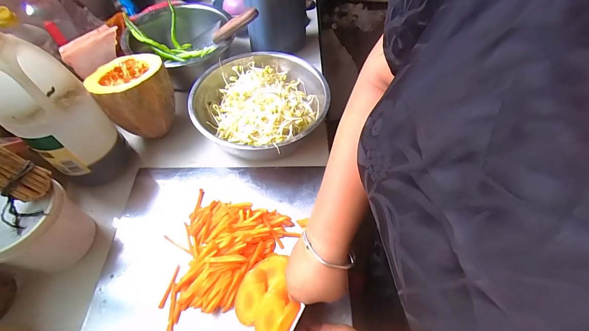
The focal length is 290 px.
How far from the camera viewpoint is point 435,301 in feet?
0.606

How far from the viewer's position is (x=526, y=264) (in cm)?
14.3

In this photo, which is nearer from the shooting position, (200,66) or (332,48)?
(200,66)

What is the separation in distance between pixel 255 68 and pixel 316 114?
167 mm

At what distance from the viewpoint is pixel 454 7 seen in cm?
17.7

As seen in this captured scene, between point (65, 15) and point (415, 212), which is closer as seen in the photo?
point (415, 212)

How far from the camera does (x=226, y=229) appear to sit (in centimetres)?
44.9

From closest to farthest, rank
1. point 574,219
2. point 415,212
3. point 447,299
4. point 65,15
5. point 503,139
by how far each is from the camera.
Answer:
point 574,219 → point 503,139 → point 447,299 → point 415,212 → point 65,15

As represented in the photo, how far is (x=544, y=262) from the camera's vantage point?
0.451 ft

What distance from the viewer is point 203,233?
0.445 m

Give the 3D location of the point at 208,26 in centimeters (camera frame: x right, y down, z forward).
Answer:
(-21.9, -35.3, 73.4)

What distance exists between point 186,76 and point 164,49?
0.314 ft

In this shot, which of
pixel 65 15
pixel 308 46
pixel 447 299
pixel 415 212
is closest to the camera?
pixel 447 299

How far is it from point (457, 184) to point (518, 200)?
0.105 ft

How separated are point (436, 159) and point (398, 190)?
0.037 metres

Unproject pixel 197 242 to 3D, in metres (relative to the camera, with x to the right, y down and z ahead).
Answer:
(-0.149, 0.119, 0.443)

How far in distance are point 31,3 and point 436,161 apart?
71.9 centimetres

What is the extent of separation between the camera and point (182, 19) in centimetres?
74.1

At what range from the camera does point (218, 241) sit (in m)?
0.441

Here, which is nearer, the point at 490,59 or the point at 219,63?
the point at 490,59

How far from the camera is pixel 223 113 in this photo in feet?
1.908

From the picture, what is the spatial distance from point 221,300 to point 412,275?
0.305 m

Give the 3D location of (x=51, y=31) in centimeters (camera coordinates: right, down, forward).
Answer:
(-47.6, -26.3, 56.3)
